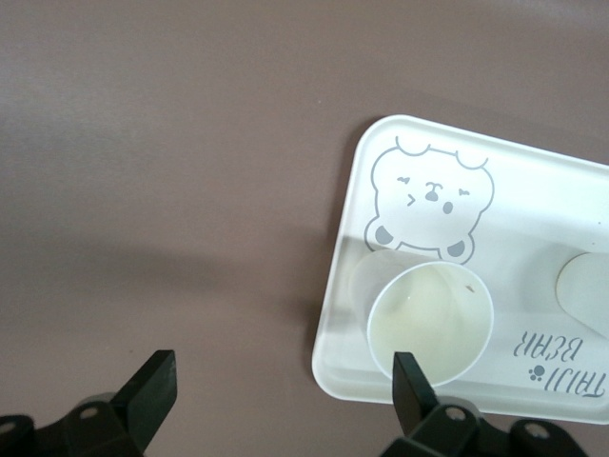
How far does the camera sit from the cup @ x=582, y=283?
29.8cm.
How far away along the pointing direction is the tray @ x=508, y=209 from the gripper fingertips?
13.9cm.
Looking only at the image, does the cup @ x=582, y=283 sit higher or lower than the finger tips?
Higher.
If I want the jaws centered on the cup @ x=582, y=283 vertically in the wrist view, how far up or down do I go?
Up: 0.9cm.
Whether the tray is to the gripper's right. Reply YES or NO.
YES.
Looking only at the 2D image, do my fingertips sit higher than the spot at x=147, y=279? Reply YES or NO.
NO.
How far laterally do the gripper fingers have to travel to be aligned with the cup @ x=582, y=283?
Right: 23.4cm.
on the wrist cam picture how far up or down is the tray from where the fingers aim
Up: 6.9cm.
